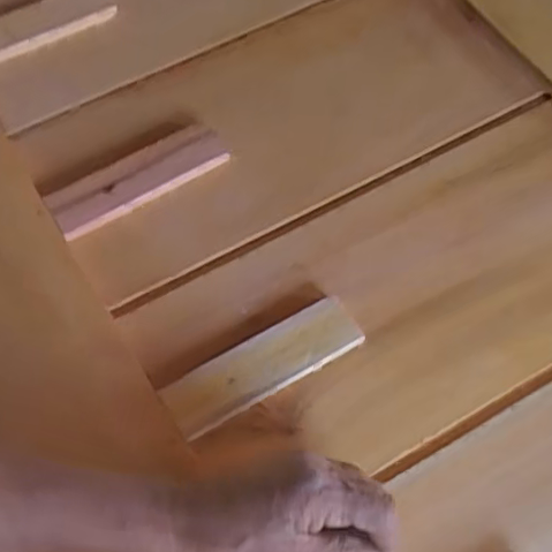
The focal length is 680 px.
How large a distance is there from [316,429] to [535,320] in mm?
194

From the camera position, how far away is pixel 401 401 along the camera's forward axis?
49.5 cm

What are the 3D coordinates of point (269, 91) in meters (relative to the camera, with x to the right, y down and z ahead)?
(-0.006, -0.154, 0.606)

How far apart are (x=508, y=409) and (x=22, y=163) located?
442 millimetres

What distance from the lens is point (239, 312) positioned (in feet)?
1.739

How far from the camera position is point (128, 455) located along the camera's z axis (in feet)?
1.483

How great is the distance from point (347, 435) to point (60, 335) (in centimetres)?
23.3

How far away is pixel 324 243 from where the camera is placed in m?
0.556

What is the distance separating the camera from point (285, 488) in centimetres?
38.5

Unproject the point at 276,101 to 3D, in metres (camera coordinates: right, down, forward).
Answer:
(0.000, -0.145, 0.602)

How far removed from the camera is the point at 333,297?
0.530m

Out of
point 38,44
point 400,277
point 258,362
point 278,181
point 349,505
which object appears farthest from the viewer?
point 38,44

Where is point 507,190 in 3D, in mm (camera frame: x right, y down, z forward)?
(193, -68, 585)

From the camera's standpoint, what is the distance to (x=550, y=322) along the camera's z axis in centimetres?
52.9

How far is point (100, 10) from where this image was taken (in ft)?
2.196

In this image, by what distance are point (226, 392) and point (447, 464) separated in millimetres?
166

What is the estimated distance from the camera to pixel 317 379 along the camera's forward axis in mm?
501

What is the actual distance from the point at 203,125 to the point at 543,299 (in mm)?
316

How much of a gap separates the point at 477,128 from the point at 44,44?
40.7cm

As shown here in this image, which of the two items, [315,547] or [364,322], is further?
[364,322]

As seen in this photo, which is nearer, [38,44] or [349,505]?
[349,505]

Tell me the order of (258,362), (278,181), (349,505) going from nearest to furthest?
1. (349,505)
2. (258,362)
3. (278,181)

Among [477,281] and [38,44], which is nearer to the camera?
[477,281]
